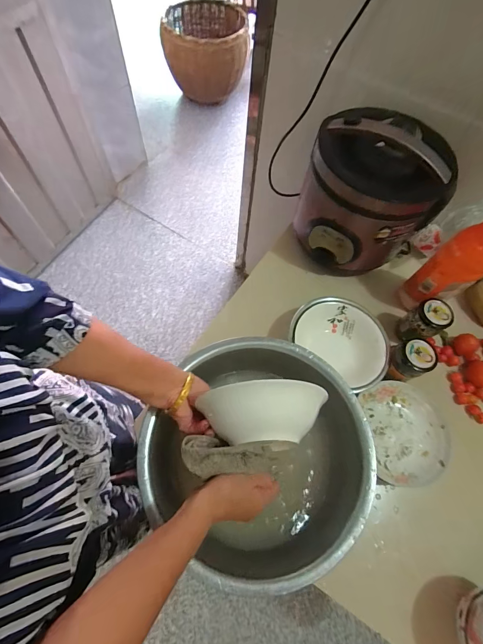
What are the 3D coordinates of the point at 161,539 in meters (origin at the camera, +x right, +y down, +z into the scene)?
(-0.082, 0.224, 0.317)

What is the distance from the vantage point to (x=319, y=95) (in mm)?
702

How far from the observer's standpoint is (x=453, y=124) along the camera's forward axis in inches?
22.86

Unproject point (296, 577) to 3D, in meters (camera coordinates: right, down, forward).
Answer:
(0.071, 0.329, 0.398)

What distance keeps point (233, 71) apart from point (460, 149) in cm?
155.6

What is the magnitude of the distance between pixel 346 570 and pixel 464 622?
0.514ft

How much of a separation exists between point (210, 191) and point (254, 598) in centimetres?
163.0

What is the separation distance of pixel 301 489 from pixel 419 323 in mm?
372

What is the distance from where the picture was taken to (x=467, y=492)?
592mm

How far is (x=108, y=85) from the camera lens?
3.948 ft

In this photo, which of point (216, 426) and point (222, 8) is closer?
point (216, 426)

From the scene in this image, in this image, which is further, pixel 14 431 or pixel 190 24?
pixel 190 24

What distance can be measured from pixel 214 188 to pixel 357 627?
1.769 m

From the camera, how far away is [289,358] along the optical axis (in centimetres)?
53.0

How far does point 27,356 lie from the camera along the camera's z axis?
31.4 cm

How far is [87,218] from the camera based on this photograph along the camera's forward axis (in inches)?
53.86

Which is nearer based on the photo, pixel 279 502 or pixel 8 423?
pixel 8 423

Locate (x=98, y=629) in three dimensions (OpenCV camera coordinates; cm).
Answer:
(-11.6, 25.0, 25.1)

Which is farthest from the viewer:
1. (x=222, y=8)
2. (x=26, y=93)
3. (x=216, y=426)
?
(x=222, y=8)

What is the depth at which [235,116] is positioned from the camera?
1.781 m

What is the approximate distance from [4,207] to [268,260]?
3.313 ft

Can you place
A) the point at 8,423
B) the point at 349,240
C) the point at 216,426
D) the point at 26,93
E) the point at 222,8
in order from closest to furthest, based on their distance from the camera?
the point at 8,423 → the point at 216,426 → the point at 349,240 → the point at 26,93 → the point at 222,8

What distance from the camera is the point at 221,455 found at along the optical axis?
15.01 inches
